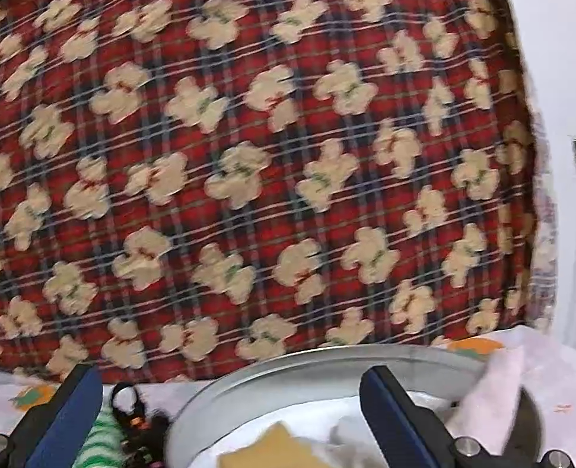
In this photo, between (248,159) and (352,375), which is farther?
(248,159)

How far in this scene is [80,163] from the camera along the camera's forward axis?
0.39 m

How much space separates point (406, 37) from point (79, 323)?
58.2 centimetres

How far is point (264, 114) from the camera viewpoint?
1.338 ft

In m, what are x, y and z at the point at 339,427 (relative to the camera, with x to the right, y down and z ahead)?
(0.048, 0.160, 0.273)

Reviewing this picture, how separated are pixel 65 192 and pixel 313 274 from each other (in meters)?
0.33

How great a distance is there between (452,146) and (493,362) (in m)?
0.33

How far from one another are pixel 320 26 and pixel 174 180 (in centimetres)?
27.0

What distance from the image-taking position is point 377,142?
1.448 ft

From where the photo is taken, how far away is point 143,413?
0.28m

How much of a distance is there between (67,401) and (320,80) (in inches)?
16.81

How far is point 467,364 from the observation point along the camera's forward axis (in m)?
0.29

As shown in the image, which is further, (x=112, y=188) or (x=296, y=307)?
(x=296, y=307)

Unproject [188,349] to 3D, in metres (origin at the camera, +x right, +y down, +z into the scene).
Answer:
(-0.125, 0.147, 0.437)

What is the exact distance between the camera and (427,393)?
326 mm

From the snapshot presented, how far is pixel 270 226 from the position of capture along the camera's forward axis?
43.1 centimetres

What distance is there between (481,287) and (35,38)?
2.455 feet

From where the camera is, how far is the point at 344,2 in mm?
418

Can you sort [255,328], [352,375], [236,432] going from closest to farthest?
[236,432], [352,375], [255,328]

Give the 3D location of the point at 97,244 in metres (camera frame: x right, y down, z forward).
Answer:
(-0.229, 0.010, 0.399)

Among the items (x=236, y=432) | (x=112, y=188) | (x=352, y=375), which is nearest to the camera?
(x=236, y=432)

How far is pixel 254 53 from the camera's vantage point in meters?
0.41
